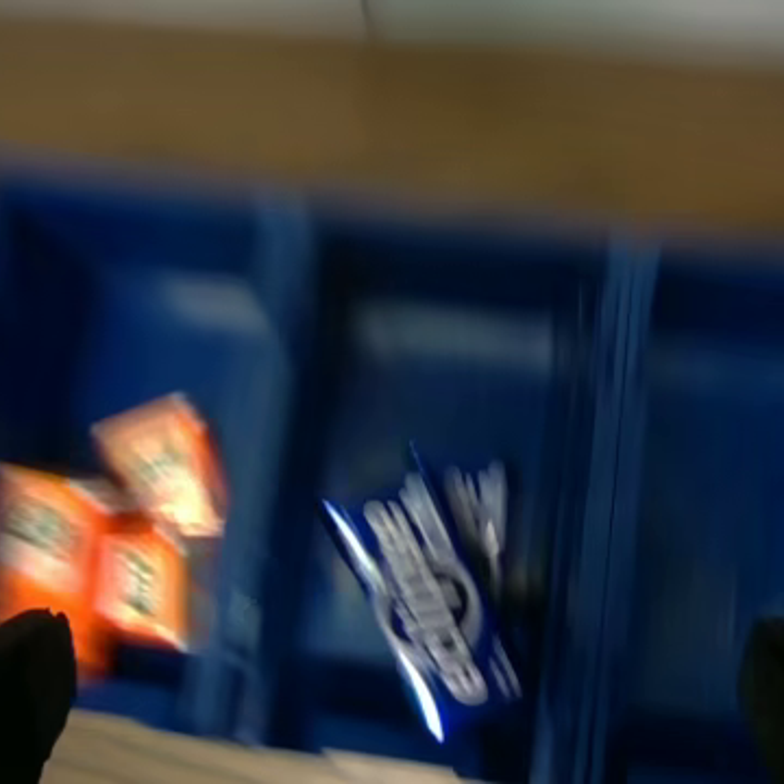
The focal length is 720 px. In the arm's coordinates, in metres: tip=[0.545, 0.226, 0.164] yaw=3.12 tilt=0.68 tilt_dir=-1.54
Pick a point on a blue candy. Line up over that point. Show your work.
Blue candy: pixel (430, 578)
Going straight down, the gripper lands at: (432, 570)
Offset right in the picture ≈ -0.001 m
Offset up in the picture ≈ -0.002 m
Picture right, in the arm's axes = (cos(yaw), sin(yaw)) = (cos(3.12), sin(3.12)) = (-1.000, 0.022)
Picture up, in the arm's axes = (-sin(yaw), cos(yaw)) = (-0.022, -1.000)
Move = offset right · picture right + offset up · picture up = -0.001 · (-1.000, 0.022) + (-0.002) · (-0.022, -1.000) = (0.001, 0.002) m
Goal = tip + move = (0.545, 0.226) + (0.001, 0.002) = (0.546, 0.228) m
Length of the move = √(0.001² + 0.002²) = 0.002 m
Lined up to begin with (within 0.02 m)? 0.002 < 0.02, so yes
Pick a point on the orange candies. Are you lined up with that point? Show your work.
Orange candies: pixel (105, 534)
Going straight down, the gripper lands at: (432, 570)
Offset right in the picture ≈ -0.109 m
Offset up in the picture ≈ 0.008 m
Picture right, in the arm's axes = (cos(yaw), sin(yaw)) = (cos(3.12), sin(3.12)) = (-1.000, 0.022)
Picture up, in the arm's axes = (-sin(yaw), cos(yaw)) = (-0.022, -1.000)
Move = offset right · picture right + offset up · picture up = -0.109 · (-1.000, 0.022) + 0.008 · (-0.022, -1.000) = (0.109, -0.010) m
Goal = tip + move = (0.545, 0.226) + (0.109, -0.010) = (0.654, 0.216) m
Length of the move = √(0.109² + (-0.010)²) = 0.109 m
Lined up (within 0.02 m)? 0.109 ≥ 0.02, so no
